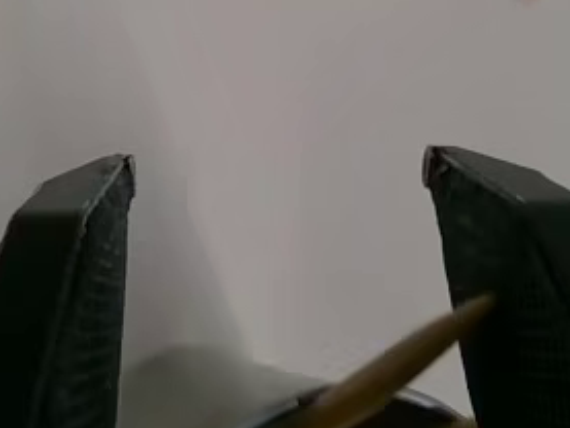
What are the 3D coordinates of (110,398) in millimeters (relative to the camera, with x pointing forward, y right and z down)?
(86, -18, 19)

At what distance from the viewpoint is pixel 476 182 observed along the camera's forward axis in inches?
3.38

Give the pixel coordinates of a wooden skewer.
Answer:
[336,408]

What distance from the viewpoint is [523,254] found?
74 millimetres

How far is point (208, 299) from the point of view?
0.636 ft

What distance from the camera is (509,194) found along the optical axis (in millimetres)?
78

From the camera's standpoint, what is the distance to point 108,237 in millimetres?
85

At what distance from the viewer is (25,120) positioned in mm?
192

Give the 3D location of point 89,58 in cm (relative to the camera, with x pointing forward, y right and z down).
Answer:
(19.7, -4.9, -3.9)

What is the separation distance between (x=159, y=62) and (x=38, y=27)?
0.031 meters

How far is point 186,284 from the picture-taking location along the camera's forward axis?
0.638ft

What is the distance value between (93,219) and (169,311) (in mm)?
117

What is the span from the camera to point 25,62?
19.2 centimetres
